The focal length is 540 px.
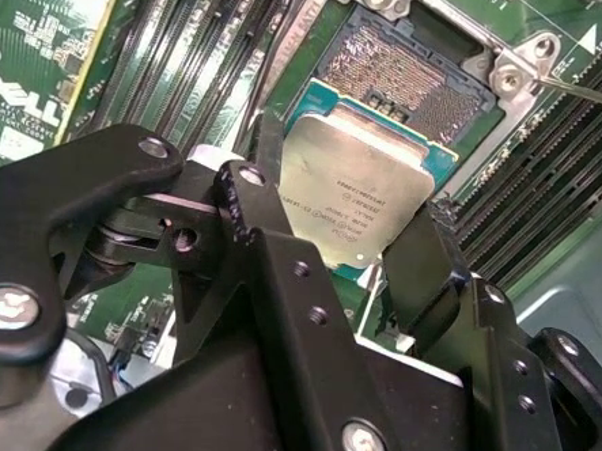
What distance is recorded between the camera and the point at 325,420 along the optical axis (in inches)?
2.47

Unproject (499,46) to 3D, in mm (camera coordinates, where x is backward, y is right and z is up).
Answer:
(-152, 57, 51)

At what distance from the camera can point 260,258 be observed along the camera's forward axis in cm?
8.6

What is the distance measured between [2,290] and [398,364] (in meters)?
0.06

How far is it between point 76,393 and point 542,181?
23.7 cm

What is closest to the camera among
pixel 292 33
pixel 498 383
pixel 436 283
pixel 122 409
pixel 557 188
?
pixel 122 409

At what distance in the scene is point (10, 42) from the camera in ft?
0.52

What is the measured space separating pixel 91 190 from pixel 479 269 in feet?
0.50

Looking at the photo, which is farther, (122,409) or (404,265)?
(404,265)

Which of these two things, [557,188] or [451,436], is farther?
[557,188]

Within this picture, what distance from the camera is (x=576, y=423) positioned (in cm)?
10.1

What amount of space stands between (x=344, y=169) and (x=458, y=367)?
63mm

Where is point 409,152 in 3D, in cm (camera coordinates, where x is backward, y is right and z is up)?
(-14.6, 3.0, 2.0)

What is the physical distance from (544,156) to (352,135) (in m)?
0.07

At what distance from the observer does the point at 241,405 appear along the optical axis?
0.07 m

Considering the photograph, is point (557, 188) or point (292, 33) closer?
point (292, 33)

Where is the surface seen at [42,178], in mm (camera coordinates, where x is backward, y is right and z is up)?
(-83, -40, 7)

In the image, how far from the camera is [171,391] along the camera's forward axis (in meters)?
0.07

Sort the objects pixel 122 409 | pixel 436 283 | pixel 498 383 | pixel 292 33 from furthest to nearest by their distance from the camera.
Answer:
pixel 292 33 → pixel 436 283 → pixel 498 383 → pixel 122 409

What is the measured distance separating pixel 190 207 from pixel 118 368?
0.14m

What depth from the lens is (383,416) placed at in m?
0.07

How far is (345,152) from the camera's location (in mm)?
143

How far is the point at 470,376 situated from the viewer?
0.315ft
